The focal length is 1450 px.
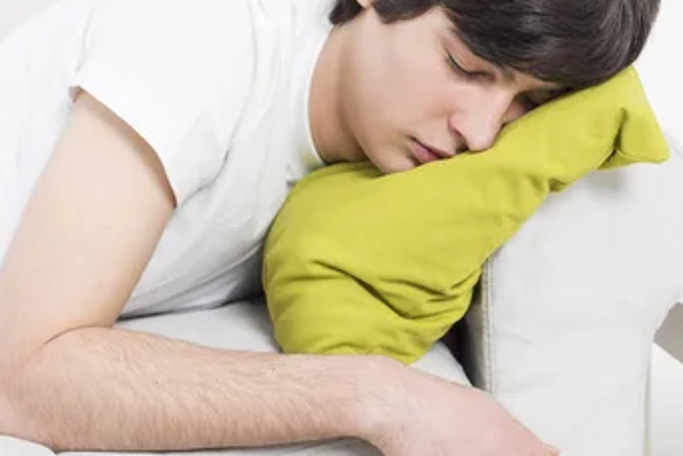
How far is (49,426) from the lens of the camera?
1.16 meters

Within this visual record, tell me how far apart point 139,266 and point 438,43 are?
1.09 feet

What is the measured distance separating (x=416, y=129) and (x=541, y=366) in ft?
0.78

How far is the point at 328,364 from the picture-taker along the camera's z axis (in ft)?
3.85

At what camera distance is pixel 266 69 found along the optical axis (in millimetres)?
1344

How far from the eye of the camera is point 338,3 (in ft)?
4.72

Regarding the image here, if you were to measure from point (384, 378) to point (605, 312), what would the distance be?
0.24m

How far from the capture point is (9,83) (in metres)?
1.46

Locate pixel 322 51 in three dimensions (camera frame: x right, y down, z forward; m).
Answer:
(-0.02, -0.17, 1.41)

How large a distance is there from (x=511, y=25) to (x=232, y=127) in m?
0.27

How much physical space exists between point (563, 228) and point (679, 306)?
0.33 metres

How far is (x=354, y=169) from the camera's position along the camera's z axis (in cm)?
140

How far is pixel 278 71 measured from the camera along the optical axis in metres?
1.37

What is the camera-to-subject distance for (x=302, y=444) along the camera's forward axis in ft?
3.85

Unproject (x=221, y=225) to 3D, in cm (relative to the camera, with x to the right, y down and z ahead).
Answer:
(-11, 0, 137)

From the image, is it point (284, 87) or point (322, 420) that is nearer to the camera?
point (322, 420)

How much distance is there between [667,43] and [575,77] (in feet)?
3.45

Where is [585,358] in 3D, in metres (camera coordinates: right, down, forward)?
(0.21, 0.11, 1.28)

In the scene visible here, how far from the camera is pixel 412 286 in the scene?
1.28 metres

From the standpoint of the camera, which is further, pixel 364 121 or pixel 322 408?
pixel 364 121
